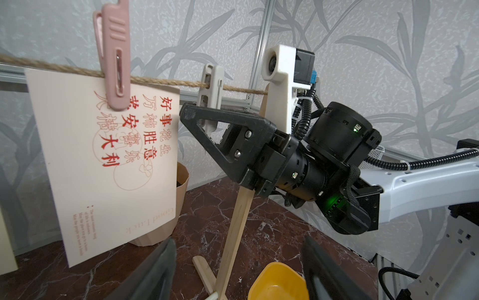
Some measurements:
[request] Could you work out how far sideways the hand needs to shift to line up with the pink plastic clothespin? (in cm) Roughly is fine. Reply in plain English.
[reply] 9 centimeters to the left to line up with the pink plastic clothespin.
[request] vertical offset, wrist-cam image, gripper line to the pink plastic clothespin
(in cm) Roughly is fine. Reply in plain English.
[reply] A correction of 9 centimeters up.
[request] From where this photo was taken, how far away is the pink plastic clothespin? (in cm) Roughly is fine. Reply in plain English.
[reply] Roughly 11 centimeters.
